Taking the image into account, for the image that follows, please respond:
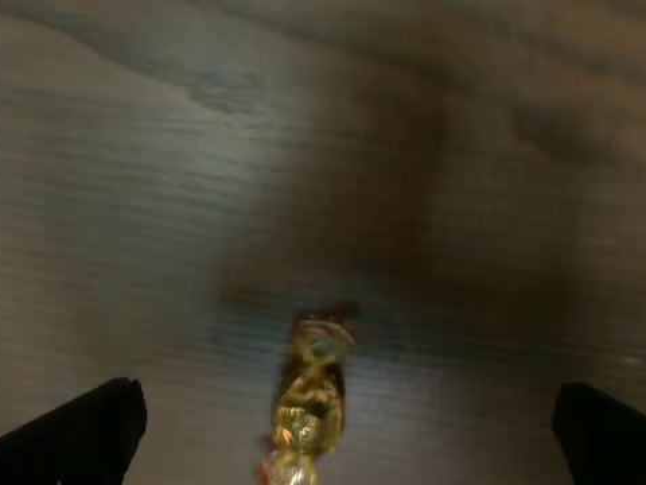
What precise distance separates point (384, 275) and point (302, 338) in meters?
0.029

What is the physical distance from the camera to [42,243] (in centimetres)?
12.6

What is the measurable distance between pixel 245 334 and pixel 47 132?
74mm

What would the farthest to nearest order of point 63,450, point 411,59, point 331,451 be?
point 331,451, point 411,59, point 63,450

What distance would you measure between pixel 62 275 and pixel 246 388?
60 millimetres

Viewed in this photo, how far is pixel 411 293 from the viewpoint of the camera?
0.394ft

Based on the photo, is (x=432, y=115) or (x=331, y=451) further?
(x=331, y=451)

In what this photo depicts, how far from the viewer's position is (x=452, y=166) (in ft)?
0.367

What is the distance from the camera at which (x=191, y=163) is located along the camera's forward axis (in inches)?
4.62

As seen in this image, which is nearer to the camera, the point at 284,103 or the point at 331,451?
the point at 284,103

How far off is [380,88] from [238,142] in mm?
38

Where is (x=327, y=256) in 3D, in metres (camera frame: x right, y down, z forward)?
(0.002, 0.004, 0.120)

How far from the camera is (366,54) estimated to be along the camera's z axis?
108 millimetres

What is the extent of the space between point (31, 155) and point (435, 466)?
0.144m

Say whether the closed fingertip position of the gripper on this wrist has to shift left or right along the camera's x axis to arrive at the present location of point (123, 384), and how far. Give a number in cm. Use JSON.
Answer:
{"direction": "left", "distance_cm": 4.8}

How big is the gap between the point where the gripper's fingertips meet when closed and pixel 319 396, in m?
0.024

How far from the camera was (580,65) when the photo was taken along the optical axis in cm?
10.4

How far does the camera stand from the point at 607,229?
0.112 meters

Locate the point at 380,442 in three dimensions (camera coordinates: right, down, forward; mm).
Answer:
(18, 60, 131)

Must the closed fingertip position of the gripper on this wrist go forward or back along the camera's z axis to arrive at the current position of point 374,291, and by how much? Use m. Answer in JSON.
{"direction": "forward", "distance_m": 0.022}

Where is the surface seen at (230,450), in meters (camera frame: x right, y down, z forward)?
(-0.028, 0.064, 0.136)

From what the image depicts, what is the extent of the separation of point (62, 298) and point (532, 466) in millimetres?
147

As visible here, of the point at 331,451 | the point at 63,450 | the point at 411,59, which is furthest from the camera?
the point at 331,451

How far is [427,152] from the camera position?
11.2 cm

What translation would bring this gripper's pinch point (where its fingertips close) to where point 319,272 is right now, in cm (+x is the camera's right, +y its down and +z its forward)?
(-0.8, -2.3, 2.2)

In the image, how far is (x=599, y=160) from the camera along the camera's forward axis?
0.355ft

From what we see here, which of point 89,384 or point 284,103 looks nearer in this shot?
point 284,103
